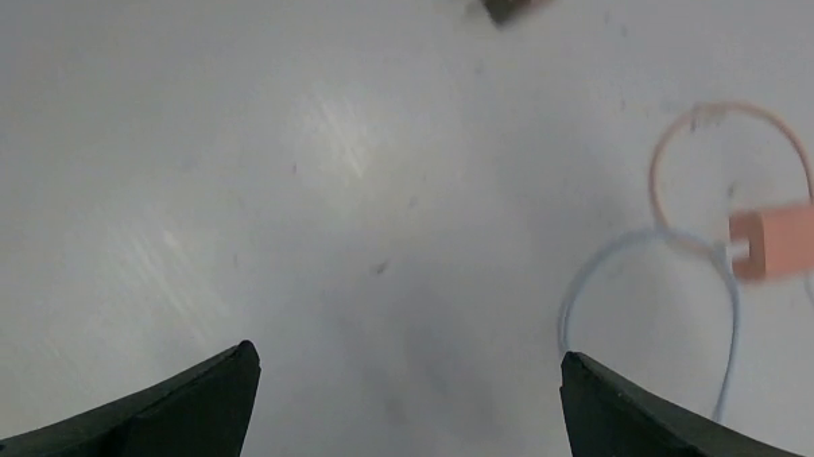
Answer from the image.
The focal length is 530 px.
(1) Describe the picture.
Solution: Two dark gripper fingers reach over a scuffed pale surface with a salmon-coloured notched block, thin orange and pale blue loops, and a dark object partly cut off at the top.
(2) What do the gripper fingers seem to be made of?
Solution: Black plastic or rubber
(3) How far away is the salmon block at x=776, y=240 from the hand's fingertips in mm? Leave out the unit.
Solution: 268
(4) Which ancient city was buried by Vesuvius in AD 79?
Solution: Pompeii
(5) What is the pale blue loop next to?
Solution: The pale blue loop is next to a salmon-coloured block.
